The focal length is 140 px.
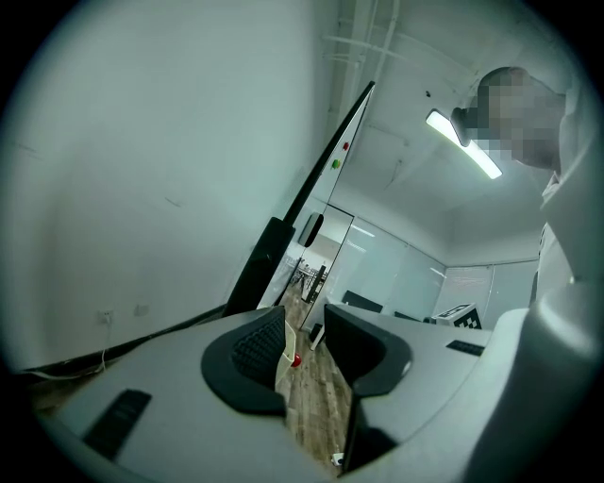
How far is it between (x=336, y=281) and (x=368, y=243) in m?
0.939

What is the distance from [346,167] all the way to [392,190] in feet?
3.574

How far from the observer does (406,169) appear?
6.995 ft

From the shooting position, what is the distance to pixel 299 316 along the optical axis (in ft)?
9.163

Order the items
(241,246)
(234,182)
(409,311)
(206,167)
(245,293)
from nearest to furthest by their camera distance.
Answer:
(245,293)
(206,167)
(234,182)
(241,246)
(409,311)

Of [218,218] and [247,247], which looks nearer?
[218,218]

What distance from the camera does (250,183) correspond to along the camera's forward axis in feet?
3.961

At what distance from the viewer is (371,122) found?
5.766ft

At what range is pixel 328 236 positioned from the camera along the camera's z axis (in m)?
2.800

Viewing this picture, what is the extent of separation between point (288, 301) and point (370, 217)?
269.0cm

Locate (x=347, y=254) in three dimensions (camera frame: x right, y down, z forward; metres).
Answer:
(0.813, 0.283, 2.570)

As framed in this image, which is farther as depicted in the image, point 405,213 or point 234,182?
point 405,213

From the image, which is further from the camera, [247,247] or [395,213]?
[395,213]

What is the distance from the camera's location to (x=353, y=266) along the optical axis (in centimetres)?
250.8

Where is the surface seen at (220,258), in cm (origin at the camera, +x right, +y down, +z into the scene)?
(-81.6, 18.6, 127.1)

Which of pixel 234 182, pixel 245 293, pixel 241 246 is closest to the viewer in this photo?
pixel 245 293

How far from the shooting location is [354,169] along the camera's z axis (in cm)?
282.7

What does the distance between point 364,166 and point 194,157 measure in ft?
9.977

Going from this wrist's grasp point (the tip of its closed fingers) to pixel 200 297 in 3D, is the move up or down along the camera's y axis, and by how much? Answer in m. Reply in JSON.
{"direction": "down", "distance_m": 0.533}

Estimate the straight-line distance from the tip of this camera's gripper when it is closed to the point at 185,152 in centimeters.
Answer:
89.2

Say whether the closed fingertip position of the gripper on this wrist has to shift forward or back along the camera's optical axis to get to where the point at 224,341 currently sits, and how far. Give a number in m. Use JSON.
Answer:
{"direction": "back", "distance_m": 0.053}

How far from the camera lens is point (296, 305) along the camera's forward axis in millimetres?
3305

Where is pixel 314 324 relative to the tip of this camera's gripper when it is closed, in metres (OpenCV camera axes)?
(0.182, 1.464, 2.171)

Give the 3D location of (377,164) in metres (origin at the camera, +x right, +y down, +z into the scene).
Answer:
(1.475, -1.507, 2.507)

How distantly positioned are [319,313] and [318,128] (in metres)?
3.115

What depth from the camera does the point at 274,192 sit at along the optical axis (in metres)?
1.702

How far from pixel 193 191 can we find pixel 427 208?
3842mm
